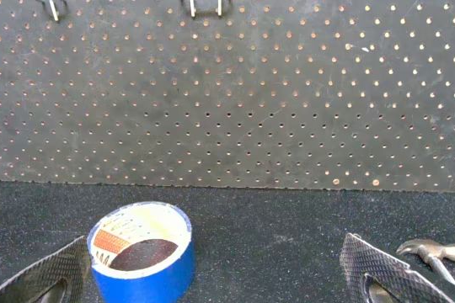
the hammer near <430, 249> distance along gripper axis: 0.121 meters.
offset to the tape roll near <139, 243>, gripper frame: 0.085 meters to the left, then 0.153 meters down, then 0.141 meters forward.
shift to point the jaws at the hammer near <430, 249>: 0.206 meters to the right, then 0.134 meters down.
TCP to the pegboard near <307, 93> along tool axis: 0.245 meters.
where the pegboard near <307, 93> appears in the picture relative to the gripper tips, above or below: Above.
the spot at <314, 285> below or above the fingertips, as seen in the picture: Below.
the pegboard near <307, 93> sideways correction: 0.103 meters to the right.
